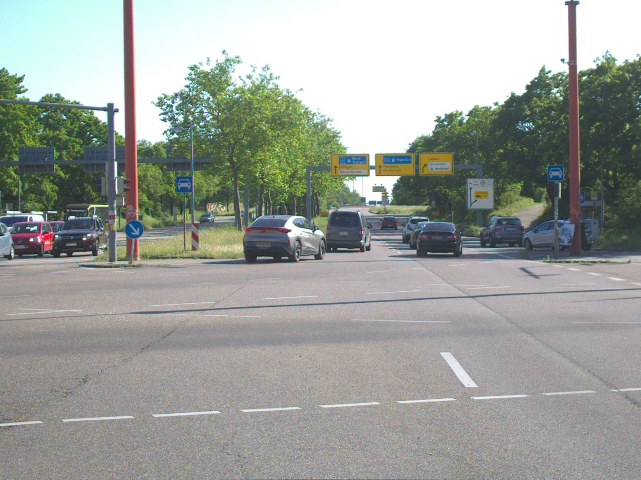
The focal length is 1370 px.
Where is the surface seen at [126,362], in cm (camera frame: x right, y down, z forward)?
(-207, 129, 1463)

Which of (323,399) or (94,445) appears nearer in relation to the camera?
(94,445)

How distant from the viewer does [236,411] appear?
36.7 feet

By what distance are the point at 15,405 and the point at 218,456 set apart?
115 inches

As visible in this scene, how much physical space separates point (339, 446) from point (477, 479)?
1497 millimetres

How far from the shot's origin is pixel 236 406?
11.4 meters

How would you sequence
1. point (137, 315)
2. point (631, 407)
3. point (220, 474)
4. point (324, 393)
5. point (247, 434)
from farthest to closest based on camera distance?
point (137, 315), point (324, 393), point (631, 407), point (247, 434), point (220, 474)

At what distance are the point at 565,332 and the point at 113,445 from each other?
1006 centimetres

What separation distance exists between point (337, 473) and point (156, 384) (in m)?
4.59

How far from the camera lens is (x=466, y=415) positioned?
36.0 feet

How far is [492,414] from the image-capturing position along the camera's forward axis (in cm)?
1098

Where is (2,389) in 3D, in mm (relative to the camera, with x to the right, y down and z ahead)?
(-2881, 1345, 12468)

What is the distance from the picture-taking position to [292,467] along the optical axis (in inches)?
343

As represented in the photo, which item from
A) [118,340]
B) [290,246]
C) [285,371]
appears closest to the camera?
[285,371]

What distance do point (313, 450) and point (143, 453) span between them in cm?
114

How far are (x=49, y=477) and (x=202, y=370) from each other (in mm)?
5579

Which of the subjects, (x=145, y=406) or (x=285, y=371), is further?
(x=285, y=371)

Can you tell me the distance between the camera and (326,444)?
9600 mm

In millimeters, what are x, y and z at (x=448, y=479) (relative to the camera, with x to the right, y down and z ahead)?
(778, 1439, 8315)

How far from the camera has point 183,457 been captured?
904 centimetres

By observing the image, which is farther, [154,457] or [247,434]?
[247,434]

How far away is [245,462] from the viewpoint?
8.88 m

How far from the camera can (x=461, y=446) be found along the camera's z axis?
9.47m
